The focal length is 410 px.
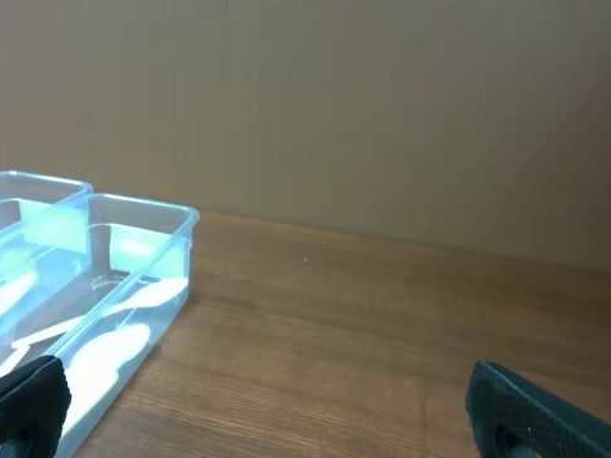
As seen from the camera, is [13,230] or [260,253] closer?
[13,230]

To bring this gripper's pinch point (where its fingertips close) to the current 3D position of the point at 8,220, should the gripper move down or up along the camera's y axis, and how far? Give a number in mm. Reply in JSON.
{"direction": "up", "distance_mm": 44}

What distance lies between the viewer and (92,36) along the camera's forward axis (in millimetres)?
563

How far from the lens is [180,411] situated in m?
0.30

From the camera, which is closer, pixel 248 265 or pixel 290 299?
pixel 290 299

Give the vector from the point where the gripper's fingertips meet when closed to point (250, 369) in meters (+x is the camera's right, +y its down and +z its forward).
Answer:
(-0.039, 0.087, 0.260)

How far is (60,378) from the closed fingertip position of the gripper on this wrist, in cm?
4.6

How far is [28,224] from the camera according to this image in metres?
0.34

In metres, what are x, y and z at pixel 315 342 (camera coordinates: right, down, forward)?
(0.008, 0.109, 0.397)

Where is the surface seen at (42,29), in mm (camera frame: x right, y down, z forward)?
(-386, -294, 568)

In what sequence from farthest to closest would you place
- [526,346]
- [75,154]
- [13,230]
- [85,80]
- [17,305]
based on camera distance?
[75,154] > [85,80] > [526,346] > [17,305] > [13,230]

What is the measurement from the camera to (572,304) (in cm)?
52.0

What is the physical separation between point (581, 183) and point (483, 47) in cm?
21.9

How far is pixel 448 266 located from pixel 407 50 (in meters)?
0.28

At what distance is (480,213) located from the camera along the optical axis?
0.60 m

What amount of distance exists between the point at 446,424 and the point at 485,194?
0.35 m

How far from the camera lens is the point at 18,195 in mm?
453

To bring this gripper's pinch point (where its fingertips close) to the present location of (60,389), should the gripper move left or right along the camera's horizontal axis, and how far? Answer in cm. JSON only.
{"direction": "left", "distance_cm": 4.6}

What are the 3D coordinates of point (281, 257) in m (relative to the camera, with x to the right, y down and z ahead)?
(-0.032, 0.037, 0.541)

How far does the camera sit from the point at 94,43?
567 mm

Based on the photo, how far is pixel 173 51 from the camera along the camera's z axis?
1.830 feet

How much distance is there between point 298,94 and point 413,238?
10.48 inches

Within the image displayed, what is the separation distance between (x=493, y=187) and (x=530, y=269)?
12.4cm

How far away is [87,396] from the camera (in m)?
0.29

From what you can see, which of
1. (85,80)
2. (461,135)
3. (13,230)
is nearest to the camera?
(13,230)

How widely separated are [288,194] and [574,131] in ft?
1.23

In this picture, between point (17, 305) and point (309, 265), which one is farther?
point (309, 265)
